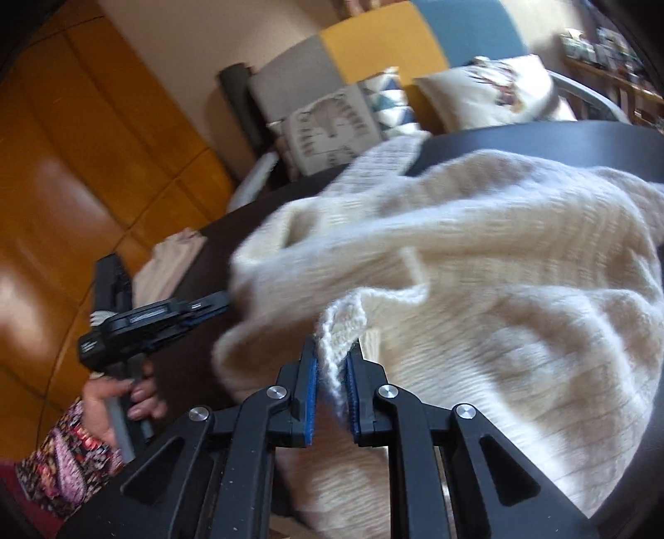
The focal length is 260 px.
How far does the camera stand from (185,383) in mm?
304

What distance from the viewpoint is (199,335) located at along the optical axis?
1.151ft

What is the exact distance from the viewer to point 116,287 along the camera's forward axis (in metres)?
0.20

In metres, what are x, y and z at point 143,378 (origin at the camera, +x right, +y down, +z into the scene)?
(-0.183, 0.103, 0.193)

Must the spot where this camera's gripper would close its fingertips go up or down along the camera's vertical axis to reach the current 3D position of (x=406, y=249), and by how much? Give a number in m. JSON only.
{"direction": "up", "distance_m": 0.053}

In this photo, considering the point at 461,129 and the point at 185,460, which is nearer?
the point at 185,460

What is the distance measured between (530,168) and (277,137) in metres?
0.89

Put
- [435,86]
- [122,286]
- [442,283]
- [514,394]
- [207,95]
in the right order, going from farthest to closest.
1. [207,95]
2. [435,86]
3. [122,286]
4. [442,283]
5. [514,394]

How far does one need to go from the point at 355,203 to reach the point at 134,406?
0.33 meters

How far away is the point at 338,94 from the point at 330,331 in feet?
2.91

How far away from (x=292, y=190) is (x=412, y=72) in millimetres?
650

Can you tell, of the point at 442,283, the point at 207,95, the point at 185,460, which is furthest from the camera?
the point at 207,95

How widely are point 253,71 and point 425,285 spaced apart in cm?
129.7

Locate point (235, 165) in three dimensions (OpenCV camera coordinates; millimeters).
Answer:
(-535, -650, 1339)

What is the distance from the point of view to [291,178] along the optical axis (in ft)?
3.08

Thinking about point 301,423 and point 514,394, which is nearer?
point 301,423

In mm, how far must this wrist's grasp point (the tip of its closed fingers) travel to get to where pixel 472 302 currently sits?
104

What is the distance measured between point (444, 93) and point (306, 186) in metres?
0.56

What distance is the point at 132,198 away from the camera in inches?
32.24

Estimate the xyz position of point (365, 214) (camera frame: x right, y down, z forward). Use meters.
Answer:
(0.043, -0.069, 0.280)

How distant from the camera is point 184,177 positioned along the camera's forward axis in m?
1.08

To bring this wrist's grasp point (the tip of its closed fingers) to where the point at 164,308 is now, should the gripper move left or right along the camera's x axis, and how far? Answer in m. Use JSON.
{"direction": "left", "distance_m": 0.153}

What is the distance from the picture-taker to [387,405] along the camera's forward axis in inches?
2.65

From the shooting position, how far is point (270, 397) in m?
0.07

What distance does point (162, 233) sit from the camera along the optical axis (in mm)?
958

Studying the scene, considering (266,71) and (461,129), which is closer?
(461,129)

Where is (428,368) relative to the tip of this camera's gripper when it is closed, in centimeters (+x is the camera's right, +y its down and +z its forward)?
(6.3, 2.2, 1.6)
